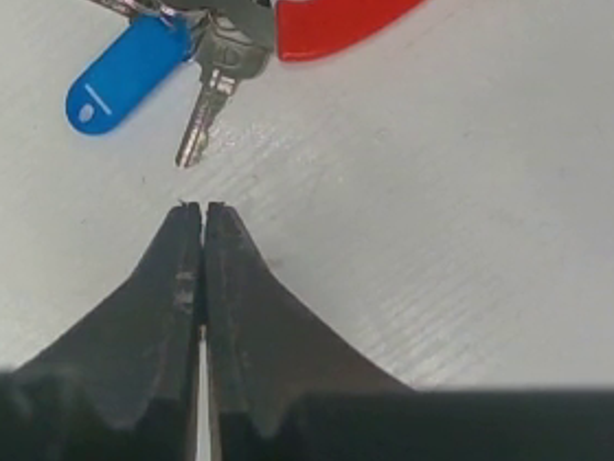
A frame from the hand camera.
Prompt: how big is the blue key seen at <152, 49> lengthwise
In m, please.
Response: 0.048 m

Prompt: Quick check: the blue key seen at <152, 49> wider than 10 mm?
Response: yes

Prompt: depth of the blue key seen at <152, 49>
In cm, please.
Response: 27.2 cm

